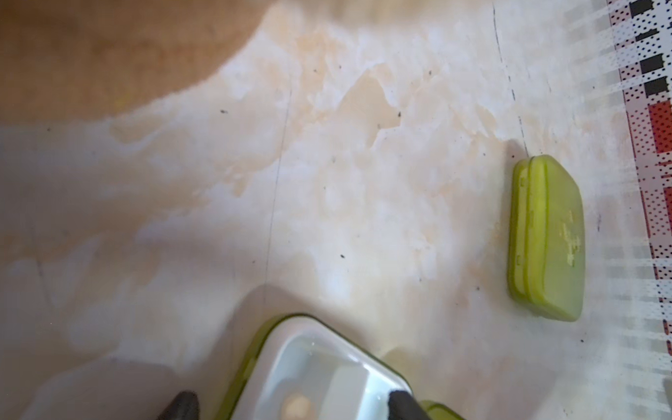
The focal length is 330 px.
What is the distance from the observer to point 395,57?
174mm

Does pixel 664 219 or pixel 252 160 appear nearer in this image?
pixel 252 160

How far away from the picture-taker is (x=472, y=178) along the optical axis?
0.214m

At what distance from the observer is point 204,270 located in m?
0.096

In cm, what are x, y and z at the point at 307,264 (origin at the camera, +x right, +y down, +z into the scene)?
(-1.1, 1.9, 12.3)

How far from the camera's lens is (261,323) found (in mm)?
108

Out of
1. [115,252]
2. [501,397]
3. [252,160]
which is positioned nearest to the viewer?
[115,252]

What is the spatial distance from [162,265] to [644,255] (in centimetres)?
61.8

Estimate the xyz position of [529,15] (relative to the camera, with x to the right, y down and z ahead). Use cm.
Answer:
(15.7, -15.1, 30.7)

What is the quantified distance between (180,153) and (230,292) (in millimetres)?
43

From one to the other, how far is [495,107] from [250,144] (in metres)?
0.195

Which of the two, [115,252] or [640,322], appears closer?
[115,252]

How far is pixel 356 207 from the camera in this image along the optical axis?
0.472ft

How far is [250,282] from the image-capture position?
0.107 m

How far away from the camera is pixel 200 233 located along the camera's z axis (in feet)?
0.317

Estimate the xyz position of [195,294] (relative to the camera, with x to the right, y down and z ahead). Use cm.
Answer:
(-4.2, 2.4, 9.4)

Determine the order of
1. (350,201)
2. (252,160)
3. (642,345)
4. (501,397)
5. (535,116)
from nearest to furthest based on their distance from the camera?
(252,160) → (350,201) → (501,397) → (535,116) → (642,345)

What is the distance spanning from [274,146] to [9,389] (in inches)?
3.75

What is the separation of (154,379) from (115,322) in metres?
0.019

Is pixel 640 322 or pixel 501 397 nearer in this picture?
pixel 501 397

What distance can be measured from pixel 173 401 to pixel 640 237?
23.83 inches

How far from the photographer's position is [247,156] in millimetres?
111

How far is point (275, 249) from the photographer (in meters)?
0.114
